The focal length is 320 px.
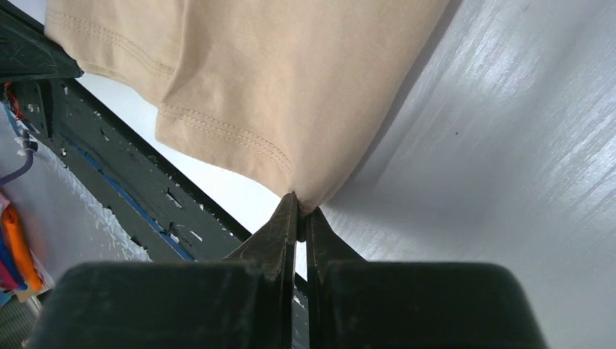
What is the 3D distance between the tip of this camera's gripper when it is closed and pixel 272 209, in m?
0.034

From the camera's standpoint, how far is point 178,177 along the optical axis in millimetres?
228

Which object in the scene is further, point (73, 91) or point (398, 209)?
point (73, 91)

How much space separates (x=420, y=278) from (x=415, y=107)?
0.093 metres

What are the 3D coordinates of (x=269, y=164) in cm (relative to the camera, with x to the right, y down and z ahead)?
(-2.0, -0.5, 15.3)

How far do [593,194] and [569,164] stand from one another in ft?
0.036

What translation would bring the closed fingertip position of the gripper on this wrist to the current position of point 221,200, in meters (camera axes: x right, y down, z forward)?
(-0.055, -0.001, 0.055)

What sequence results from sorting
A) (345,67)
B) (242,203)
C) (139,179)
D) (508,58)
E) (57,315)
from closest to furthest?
(57,315), (508,58), (345,67), (242,203), (139,179)

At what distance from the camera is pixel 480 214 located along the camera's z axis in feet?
0.373

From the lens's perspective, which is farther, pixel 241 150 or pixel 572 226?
pixel 241 150

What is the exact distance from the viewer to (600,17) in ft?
0.267

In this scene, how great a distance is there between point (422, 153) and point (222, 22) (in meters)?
0.107

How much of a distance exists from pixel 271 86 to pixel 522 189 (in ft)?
0.349

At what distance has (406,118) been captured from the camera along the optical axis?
118 mm

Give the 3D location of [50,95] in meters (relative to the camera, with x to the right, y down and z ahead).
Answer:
(-0.260, -0.080, 0.311)

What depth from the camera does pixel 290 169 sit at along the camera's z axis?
0.143 m

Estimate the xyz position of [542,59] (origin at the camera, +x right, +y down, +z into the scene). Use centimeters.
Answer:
(6.8, -3.4, 9.0)

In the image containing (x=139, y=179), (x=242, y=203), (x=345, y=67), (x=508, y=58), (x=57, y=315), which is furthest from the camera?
(x=139, y=179)

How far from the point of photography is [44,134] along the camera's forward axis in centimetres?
33.8

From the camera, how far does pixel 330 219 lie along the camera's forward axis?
0.155 meters

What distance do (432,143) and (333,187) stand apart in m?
0.044

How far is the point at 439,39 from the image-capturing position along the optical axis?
0.341 ft

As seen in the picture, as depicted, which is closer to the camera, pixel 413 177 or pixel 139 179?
pixel 413 177

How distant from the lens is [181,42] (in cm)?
14.8

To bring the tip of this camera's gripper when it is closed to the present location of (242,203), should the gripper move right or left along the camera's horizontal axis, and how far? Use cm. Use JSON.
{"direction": "left", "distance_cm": 3.8}

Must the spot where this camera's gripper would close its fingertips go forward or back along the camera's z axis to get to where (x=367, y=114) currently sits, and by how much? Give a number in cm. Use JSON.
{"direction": "back", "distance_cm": 3.1}

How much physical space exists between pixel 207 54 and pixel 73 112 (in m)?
0.229
